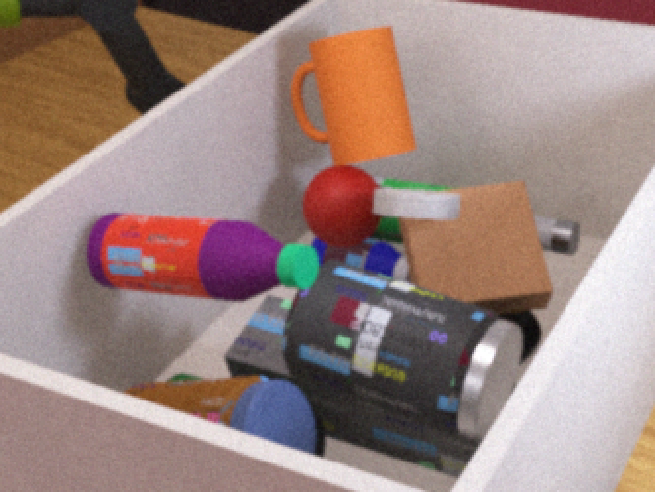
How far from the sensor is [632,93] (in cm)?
100.3

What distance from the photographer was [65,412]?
0.621 m

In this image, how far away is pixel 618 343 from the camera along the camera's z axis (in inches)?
28.51

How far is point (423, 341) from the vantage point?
735 mm

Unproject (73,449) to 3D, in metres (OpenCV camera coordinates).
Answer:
(-0.141, 0.113, 0.636)

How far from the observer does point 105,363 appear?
90.0 cm

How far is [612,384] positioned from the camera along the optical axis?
2.411 ft

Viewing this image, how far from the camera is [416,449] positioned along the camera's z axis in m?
0.839

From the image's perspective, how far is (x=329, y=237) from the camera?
1002 mm

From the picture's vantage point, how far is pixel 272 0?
2.334 m
